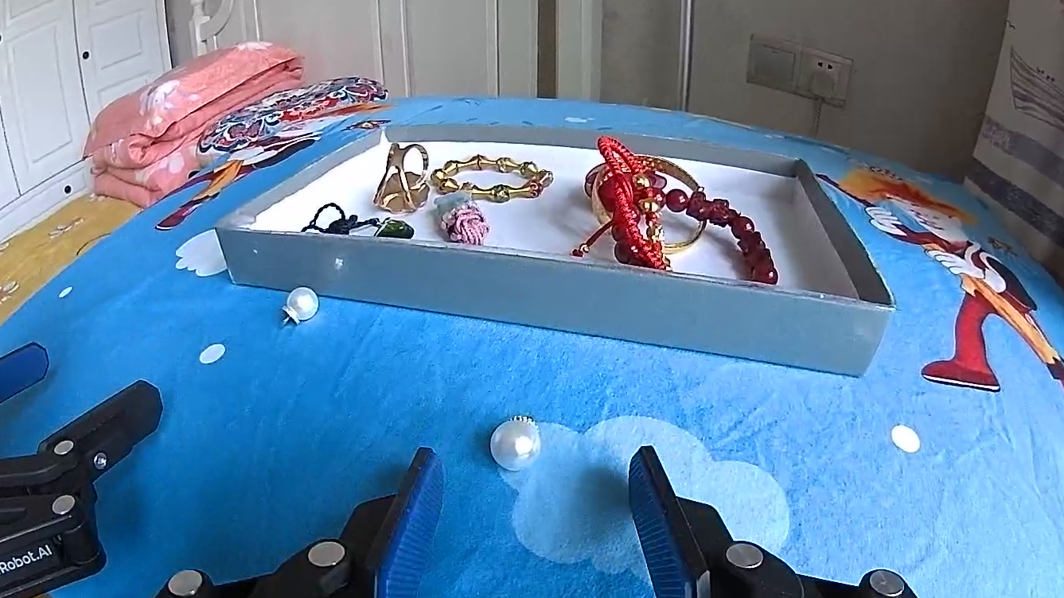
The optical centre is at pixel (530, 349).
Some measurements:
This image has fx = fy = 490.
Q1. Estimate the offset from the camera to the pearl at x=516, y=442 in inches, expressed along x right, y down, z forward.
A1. (-0.2, 1.0, 5.1)

